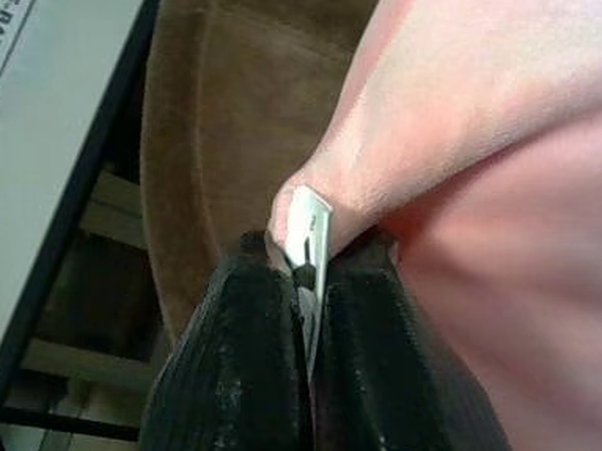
the depth at the spot at (x=379, y=311)?
Options: 0.073 m | 0.041 m
0.073 m

the depth at the spot at (x=577, y=197)?
Options: 0.021 m | 0.045 m | 0.095 m
0.095 m

the depth at the spot at (x=321, y=3)?
Options: 0.831 m | 0.242 m | 0.449 m | 0.131 m
0.449 m

the depth at the spot at (x=585, y=205)?
Options: 0.150 m | 0.236 m | 0.095 m
0.095 m

the depth at the spot at (x=46, y=14)?
Options: 1.069 m | 0.371 m | 1.813 m | 0.630 m
0.630 m

the depth at the spot at (x=189, y=118)?
Options: 0.278 m | 0.456 m | 0.748 m | 1.225 m
0.456 m

I need the actual distance from the spot at (x=46, y=14) to the spot at (x=585, y=205), not the on-screen one.
Options: 0.201 m | 0.361 m | 0.650 m
0.650 m

What depth would a depth sensor at the camera report for the spot at (x=480, y=85)?
Options: 0.095 m | 0.204 m
0.095 m

